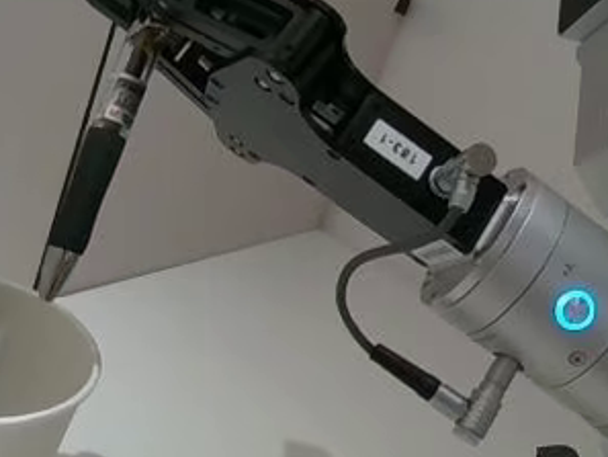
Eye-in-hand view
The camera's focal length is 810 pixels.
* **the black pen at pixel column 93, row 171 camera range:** 25 cm
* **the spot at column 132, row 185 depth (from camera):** 55 cm
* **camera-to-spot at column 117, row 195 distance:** 54 cm
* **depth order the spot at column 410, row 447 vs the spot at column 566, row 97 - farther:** The spot at column 566, row 97
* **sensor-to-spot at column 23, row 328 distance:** 30 cm
